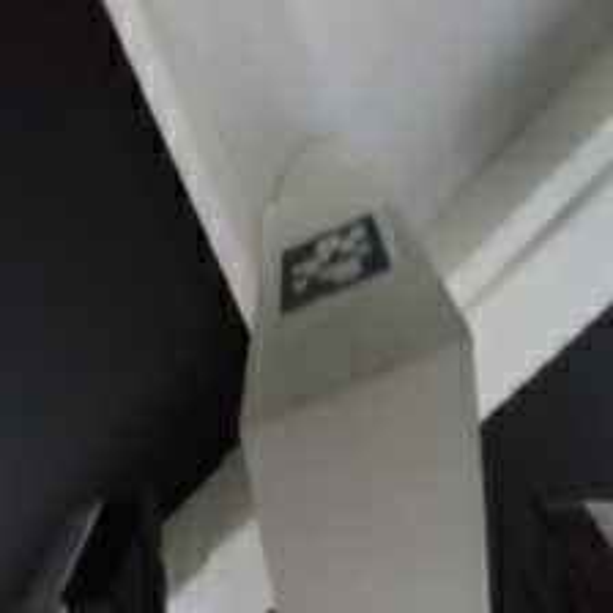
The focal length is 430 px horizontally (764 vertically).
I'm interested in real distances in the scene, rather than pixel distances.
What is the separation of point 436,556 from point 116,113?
12.0 centimetres

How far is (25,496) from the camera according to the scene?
16.5 centimetres

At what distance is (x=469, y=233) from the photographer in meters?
0.129

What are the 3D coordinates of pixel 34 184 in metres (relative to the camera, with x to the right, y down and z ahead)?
(-0.089, -0.021, 0.139)

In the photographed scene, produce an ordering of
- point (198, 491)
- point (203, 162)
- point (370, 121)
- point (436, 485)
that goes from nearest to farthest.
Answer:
point (436, 485)
point (203, 162)
point (370, 121)
point (198, 491)

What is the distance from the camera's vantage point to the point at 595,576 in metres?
0.070

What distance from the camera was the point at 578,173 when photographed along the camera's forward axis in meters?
0.119

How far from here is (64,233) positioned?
0.470 feet

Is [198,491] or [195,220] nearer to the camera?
[195,220]

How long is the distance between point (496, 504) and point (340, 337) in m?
0.138

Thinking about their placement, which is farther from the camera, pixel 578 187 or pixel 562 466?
pixel 562 466

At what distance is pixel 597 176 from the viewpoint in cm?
11.9

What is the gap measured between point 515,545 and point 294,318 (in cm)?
14.8

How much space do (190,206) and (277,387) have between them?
0.091 metres

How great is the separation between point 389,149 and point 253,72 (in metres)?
0.046

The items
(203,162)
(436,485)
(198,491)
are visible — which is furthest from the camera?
(198,491)

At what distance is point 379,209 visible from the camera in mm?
97

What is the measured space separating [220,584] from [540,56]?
13.9 cm

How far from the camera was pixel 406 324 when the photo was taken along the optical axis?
62 millimetres

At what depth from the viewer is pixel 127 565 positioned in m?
0.070

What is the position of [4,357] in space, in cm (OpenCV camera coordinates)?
(-10.8, 1.1, 15.2)

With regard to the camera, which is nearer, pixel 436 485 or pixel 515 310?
pixel 436 485

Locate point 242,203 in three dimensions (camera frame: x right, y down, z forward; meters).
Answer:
(-0.022, -0.017, 0.136)
